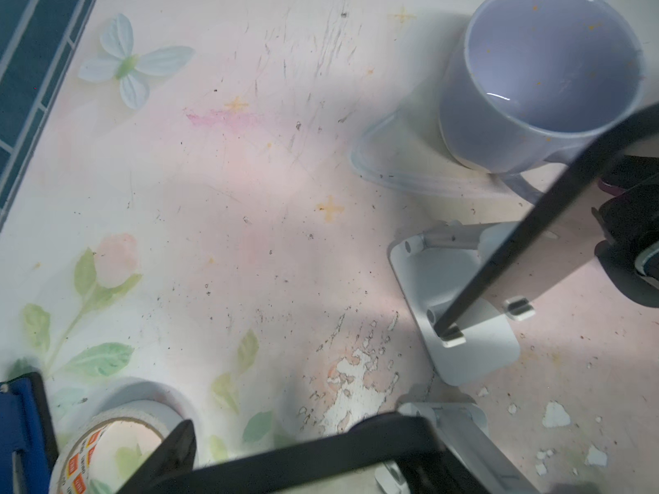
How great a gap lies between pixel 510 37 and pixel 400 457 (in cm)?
30.1

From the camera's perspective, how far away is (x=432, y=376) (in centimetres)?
22.3

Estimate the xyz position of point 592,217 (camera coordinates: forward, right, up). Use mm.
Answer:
(104, 86, 9)

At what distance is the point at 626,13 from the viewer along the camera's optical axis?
0.225 metres

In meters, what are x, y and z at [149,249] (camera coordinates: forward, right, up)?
(0.231, -0.161, -0.002)

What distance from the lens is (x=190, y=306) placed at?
0.722ft

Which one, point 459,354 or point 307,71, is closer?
point 459,354

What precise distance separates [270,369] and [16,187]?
0.292m

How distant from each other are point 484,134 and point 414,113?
92mm

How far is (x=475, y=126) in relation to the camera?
218 millimetres

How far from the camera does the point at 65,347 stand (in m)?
0.201

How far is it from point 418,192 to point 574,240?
155 millimetres

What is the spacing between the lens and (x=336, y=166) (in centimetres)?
26.8

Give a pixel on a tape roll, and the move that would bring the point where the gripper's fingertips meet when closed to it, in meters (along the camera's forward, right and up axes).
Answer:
[118,441], offset (0.097, -0.152, -0.082)

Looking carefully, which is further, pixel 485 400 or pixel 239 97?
pixel 239 97

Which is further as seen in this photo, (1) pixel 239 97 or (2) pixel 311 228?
(1) pixel 239 97

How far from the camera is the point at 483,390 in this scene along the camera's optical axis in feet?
0.739

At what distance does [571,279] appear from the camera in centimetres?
25.7
